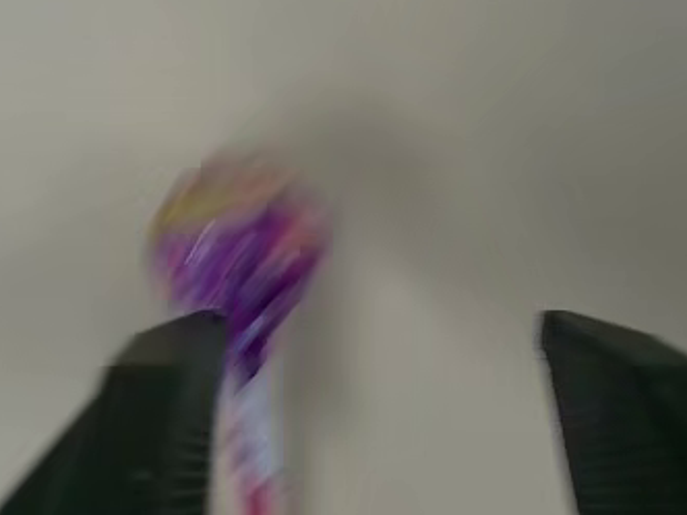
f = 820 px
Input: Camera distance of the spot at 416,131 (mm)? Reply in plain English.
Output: I'd say 132 mm.
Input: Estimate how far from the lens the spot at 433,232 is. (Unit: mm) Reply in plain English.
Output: About 131 mm from the camera.
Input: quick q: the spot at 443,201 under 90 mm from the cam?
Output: No
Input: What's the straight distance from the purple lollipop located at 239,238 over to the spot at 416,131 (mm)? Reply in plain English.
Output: About 33 mm.
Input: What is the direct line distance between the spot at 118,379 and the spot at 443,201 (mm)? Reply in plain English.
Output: It comes to 69 mm.
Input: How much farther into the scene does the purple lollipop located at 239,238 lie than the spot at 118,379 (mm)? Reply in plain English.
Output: That's about 53 mm.
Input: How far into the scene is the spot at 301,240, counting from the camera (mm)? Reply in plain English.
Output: The spot at 301,240 sits about 128 mm away.
